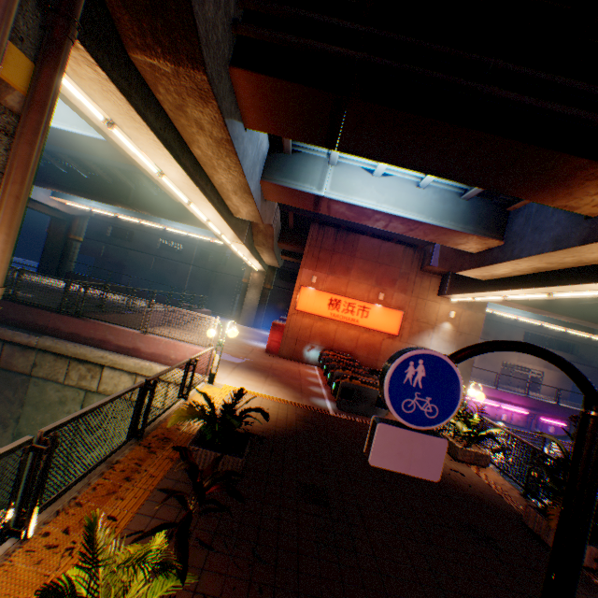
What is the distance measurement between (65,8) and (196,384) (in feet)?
29.2

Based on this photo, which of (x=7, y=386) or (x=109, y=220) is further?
(x=109, y=220)

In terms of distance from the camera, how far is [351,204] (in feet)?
37.8

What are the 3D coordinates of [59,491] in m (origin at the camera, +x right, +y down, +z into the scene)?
(-3.25, 2.62, 4.06)

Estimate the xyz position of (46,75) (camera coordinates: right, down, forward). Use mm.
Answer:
(-2372, -2101, 2807)

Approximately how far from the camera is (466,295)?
53.7 ft

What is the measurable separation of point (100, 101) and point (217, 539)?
7748 millimetres

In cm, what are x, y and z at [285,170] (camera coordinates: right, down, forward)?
(-52, -494, 1149)

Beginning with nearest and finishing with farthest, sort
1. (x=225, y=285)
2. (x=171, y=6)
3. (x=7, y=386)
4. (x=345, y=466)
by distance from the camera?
1. (x=171, y=6)
2. (x=345, y=466)
3. (x=7, y=386)
4. (x=225, y=285)

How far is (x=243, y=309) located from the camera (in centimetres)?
3222

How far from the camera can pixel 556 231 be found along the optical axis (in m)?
9.09

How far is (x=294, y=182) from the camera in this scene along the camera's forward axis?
37.7 feet

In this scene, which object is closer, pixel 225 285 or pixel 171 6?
pixel 171 6

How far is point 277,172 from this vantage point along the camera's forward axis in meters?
11.5

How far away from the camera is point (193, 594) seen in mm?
3223

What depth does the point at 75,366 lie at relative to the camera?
10656 millimetres

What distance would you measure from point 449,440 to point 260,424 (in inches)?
236

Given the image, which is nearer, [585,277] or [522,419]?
[585,277]

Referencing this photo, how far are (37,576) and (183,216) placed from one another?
883 inches

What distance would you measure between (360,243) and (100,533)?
18.5 meters

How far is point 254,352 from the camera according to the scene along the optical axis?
18094 mm

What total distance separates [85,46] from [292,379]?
40.5ft

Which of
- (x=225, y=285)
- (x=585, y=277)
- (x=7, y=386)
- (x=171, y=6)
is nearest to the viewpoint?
(x=171, y=6)
